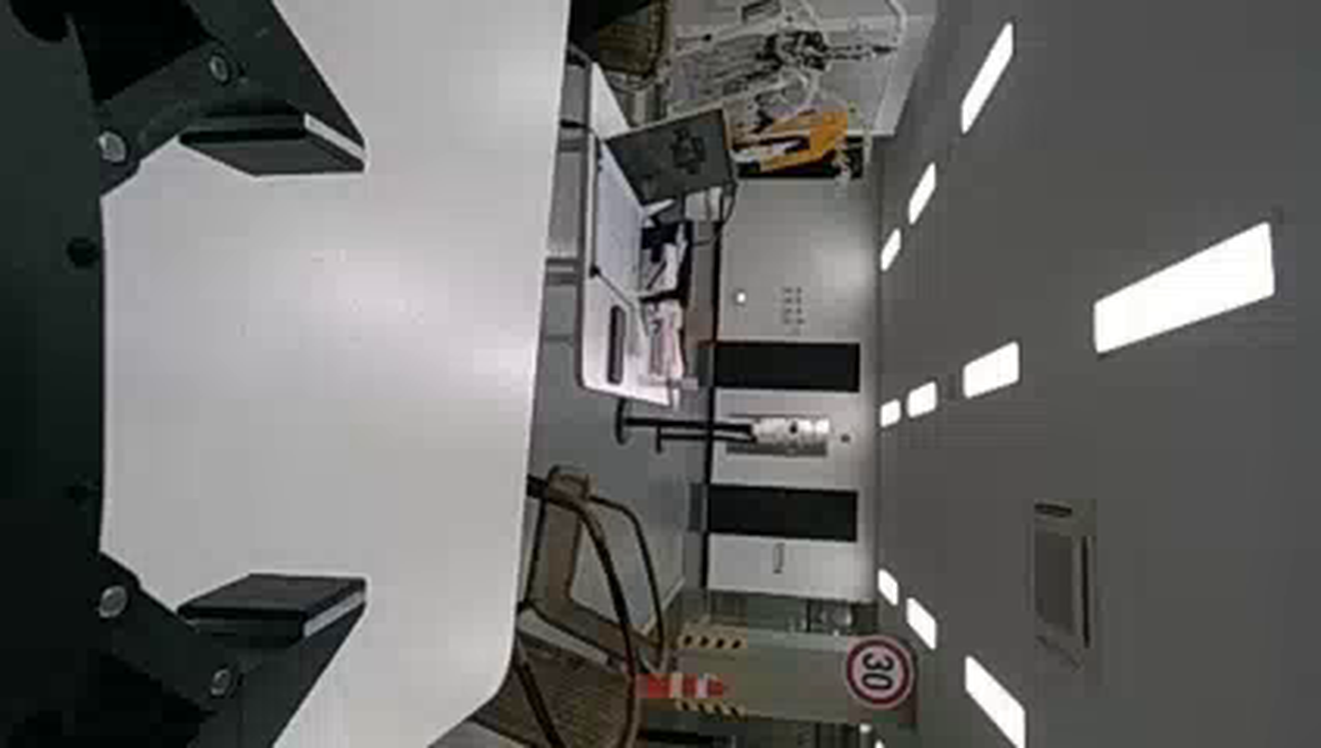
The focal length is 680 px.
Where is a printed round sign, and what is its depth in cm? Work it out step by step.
Position in the image: (877, 665)
Endpoints: (845, 673), (914, 673)
Apparent size = 914 − 845 = 69 px
Physical size ≈ 44.8 cm
Distance from the camera = focal length × physical size / apparent size = 680 × 44.8 / 69 = 441.5 cm
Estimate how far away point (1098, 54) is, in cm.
365.2
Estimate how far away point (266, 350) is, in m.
0.325
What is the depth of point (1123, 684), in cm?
315.8
